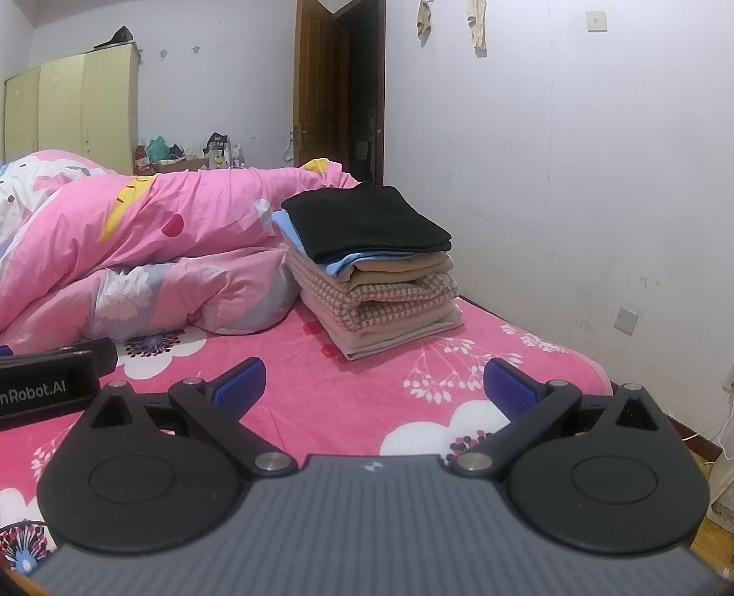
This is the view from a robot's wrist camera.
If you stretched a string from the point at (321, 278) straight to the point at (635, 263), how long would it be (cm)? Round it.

106 cm.

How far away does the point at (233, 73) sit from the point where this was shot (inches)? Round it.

86 in.

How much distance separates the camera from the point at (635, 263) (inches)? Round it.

37 in.

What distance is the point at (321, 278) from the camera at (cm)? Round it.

56 cm.

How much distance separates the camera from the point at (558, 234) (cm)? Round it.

121 cm.

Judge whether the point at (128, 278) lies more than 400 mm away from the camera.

Yes.

